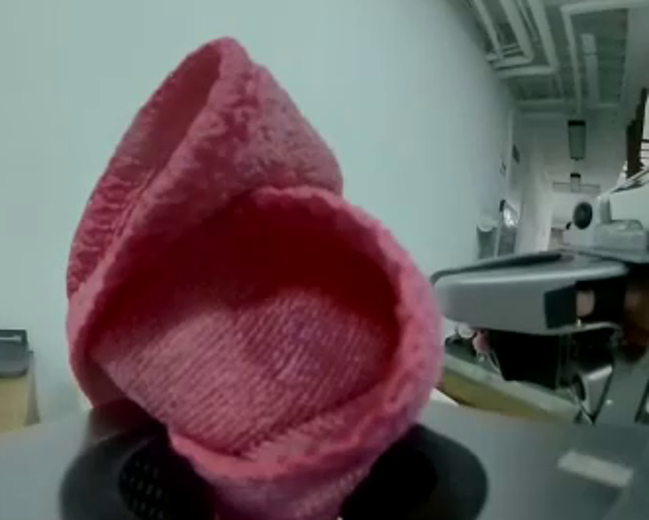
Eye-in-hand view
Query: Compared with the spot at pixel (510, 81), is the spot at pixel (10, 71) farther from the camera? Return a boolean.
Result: false
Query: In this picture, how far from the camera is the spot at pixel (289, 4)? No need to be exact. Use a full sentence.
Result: In this image, the depth of the spot at pixel (289, 4) is roughly 29in.
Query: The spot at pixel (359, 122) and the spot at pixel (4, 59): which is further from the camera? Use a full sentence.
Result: Between the spot at pixel (359, 122) and the spot at pixel (4, 59), the object deeper in the scene is the spot at pixel (359, 122).
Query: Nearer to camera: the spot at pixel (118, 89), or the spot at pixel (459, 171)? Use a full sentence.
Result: Of the two, the spot at pixel (118, 89) and the spot at pixel (459, 171), the one nearest the camera is the spot at pixel (118, 89).
